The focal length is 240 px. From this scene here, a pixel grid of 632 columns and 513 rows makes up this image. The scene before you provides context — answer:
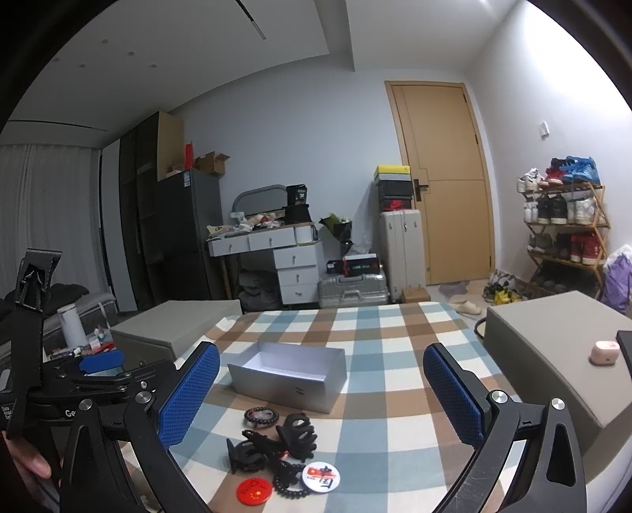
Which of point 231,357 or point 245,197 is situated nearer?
point 231,357

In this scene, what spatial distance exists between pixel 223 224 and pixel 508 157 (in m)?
2.931

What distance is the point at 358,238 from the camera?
2258 mm

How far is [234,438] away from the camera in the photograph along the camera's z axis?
0.274m

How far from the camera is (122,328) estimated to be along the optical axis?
62.2cm

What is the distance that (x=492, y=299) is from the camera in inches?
58.81

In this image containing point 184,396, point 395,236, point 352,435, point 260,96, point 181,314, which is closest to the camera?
point 184,396

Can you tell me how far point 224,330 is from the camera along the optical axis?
68.7 cm

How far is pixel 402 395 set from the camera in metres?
0.333

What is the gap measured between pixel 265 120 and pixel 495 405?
2724 millimetres

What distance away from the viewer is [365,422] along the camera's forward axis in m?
0.292

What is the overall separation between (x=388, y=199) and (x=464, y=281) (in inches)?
47.24

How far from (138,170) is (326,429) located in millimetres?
3064

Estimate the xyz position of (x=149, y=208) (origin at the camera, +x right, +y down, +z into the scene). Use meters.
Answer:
(-1.865, -0.693, 2.072)

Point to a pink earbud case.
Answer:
(604, 352)

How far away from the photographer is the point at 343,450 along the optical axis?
246 mm

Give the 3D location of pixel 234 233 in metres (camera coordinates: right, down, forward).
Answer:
(-0.759, -0.343, 1.966)
